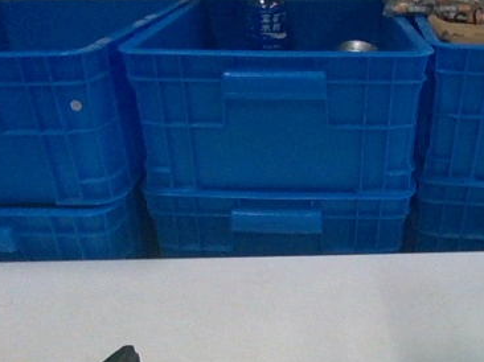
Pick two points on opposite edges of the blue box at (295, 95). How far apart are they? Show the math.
Physical size ≈ 29.2 cm
Edges: (138, 95), (418, 95)
Apparent size = 418 - 138 = 280 px
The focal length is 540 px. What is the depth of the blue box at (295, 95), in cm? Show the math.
Depth = focal length * physical size / apparent size = 540 * 29.2 / 280 = 56.3 cm
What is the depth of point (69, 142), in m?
0.533
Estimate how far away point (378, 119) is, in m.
0.569
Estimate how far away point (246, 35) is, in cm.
89.5
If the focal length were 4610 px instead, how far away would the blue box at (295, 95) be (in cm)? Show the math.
Depth = focal length * physical size / apparent size = 4610 * 29.2 / 280 = 480.8 cm
